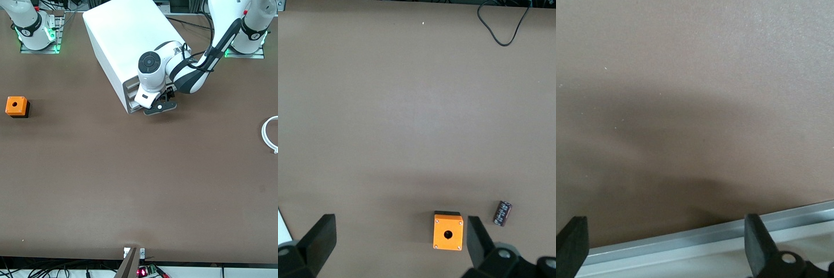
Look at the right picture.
Prompt: how much do we translate the arm in the plane perpendicular to the gripper's axis to target the drawer at (824, 228)
Options: 10.3 centimeters to the left, 1.3 centimeters down | 10.3 centimeters to the right, 1.3 centimeters down
Response: 10.3 centimeters to the right, 1.3 centimeters down

Prompt: Would a 3 centimeters advance of the TCP along its approach vector fall short of the drawer at (824, 228)?
Options: Yes | No
Response: No

